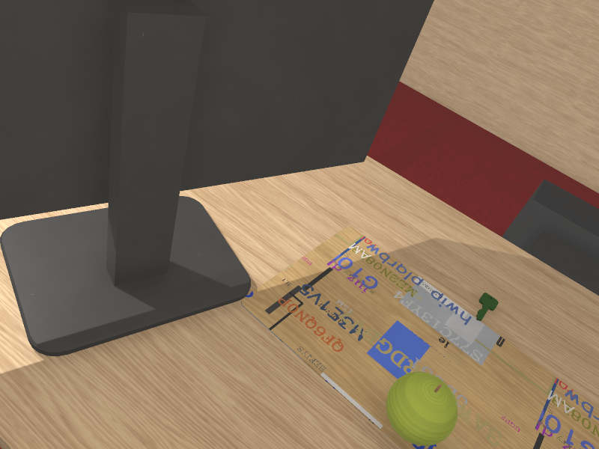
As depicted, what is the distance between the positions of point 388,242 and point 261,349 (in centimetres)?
26.5

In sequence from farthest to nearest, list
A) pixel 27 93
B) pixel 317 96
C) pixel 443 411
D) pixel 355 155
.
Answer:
pixel 355 155
pixel 317 96
pixel 443 411
pixel 27 93

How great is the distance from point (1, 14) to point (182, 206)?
0.318 meters

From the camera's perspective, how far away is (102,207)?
57.6 cm

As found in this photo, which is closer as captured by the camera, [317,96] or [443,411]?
[443,411]

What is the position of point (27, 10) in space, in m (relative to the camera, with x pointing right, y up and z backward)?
(-0.170, 0.134, -0.308)

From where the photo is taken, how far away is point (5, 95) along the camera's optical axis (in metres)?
0.335

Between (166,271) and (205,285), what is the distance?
0.141 feet

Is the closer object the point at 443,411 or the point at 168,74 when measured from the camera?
the point at 168,74

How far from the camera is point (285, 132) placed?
509mm

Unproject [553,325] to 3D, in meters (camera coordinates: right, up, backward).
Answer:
(0.330, -0.132, -0.640)

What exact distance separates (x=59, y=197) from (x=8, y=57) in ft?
0.420

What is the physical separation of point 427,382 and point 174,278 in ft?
0.882

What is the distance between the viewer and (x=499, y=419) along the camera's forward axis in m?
0.505

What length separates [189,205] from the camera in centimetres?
60.3

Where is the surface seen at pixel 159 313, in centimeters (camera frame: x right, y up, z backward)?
(-13.5, -8.6, -47.6)

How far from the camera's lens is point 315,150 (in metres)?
0.554

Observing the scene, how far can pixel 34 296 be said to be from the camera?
45.3 cm

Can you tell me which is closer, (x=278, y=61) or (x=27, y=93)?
(x=27, y=93)

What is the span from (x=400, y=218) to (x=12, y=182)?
1.658ft

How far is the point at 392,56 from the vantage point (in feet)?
1.700

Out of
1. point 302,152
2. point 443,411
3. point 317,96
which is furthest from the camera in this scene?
point 302,152

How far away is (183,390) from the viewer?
43.8 cm
